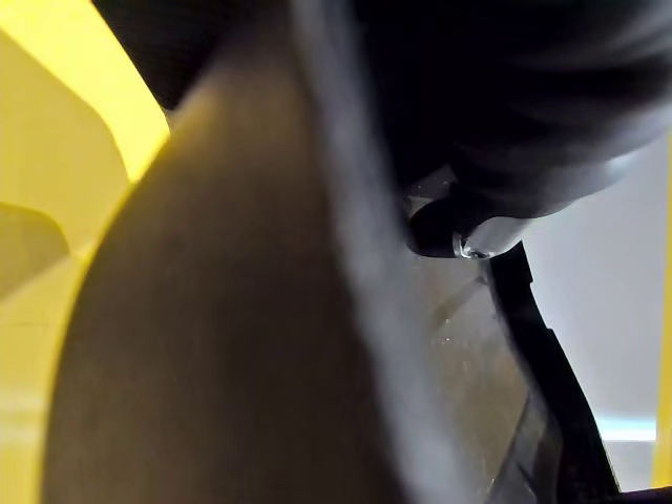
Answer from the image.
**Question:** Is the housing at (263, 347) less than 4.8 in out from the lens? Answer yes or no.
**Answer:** Yes

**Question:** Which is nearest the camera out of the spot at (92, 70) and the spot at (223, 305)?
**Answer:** spot at (223, 305)

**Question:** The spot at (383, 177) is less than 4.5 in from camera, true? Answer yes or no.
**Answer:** Yes

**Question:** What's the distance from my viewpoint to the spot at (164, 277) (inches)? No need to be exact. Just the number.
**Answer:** 4

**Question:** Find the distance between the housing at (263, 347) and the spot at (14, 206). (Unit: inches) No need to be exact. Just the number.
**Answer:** 4

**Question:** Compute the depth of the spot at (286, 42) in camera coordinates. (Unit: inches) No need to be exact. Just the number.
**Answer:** 3

